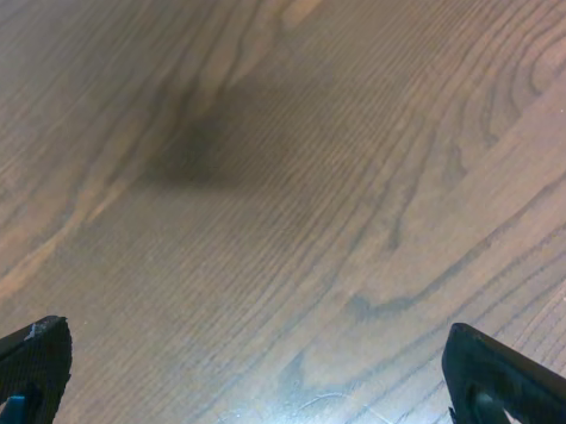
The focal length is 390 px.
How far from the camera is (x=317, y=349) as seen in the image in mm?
276

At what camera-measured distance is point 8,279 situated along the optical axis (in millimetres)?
282

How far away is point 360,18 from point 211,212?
200 millimetres

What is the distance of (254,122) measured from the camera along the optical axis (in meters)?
0.305

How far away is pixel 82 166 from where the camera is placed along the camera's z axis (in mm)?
298

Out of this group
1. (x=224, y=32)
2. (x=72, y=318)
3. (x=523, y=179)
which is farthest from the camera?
(x=224, y=32)

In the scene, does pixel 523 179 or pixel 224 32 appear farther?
pixel 224 32

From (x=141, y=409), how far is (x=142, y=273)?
3.78 inches

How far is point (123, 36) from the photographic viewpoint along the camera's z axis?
319 millimetres

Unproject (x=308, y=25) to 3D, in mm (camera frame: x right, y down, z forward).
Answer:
(20, -154, 320)

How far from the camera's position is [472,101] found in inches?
12.17

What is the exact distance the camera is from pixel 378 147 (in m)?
0.302

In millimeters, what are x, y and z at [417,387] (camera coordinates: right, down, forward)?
(92, 121, 272)

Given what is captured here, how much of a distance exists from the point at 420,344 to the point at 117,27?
0.349 meters

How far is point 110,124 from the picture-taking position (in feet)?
1.001

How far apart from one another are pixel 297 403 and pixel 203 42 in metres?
0.290

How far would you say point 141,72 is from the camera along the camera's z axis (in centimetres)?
31.3

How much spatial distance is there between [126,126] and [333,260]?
0.638 ft

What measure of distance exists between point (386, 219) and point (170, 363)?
0.621ft

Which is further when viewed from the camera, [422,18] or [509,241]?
[422,18]

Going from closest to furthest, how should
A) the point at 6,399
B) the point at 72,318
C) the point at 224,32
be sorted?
1. the point at 6,399
2. the point at 72,318
3. the point at 224,32

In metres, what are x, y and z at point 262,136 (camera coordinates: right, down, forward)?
(-0.017, -0.059, 0.303)

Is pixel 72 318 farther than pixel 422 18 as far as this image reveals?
No
